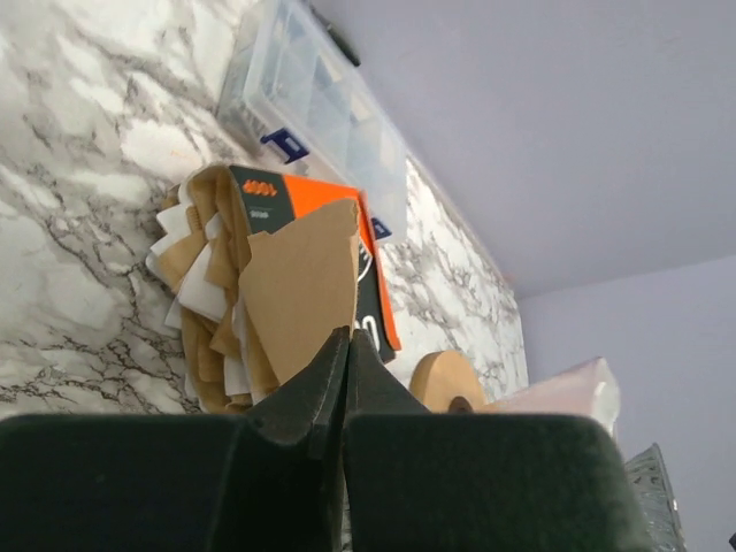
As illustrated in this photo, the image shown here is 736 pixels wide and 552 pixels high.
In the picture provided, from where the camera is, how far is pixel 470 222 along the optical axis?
0.802 m

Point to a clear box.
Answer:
(316,104)

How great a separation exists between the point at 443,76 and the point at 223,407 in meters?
0.466

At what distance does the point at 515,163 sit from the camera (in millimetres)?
668

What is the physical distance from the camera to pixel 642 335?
0.881m

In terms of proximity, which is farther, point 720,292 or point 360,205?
point 720,292

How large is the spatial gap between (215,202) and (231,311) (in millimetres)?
65

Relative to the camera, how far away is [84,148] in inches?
8.78

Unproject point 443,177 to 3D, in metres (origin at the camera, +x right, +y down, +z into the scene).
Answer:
(0.111, -0.162, 0.703)

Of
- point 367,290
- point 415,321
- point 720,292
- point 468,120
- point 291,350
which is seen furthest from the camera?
point 720,292

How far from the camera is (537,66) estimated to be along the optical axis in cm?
52.3

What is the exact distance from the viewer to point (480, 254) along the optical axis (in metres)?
0.824

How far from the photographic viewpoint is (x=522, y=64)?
1.714ft

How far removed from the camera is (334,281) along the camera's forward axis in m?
0.166

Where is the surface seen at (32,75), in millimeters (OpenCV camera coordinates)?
(-159, -97, 210)

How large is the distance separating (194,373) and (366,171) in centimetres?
22.9

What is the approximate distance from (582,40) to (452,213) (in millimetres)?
308

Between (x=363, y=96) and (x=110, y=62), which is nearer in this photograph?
(x=110, y=62)
